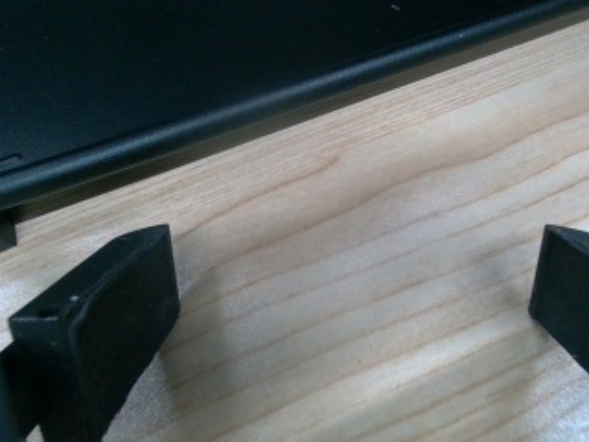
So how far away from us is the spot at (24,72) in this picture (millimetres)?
The spot at (24,72) sits 154 mm from the camera.
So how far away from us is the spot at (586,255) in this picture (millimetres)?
The spot at (586,255) sits 79 mm from the camera.
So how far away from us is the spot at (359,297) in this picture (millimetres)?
The spot at (359,297) sits 134 mm from the camera.
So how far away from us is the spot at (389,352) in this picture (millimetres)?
The spot at (389,352) sits 127 mm from the camera.
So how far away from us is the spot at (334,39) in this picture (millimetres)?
The spot at (334,39) sits 148 mm from the camera.
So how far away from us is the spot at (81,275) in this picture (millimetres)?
The spot at (81,275) sits 76 mm from the camera.
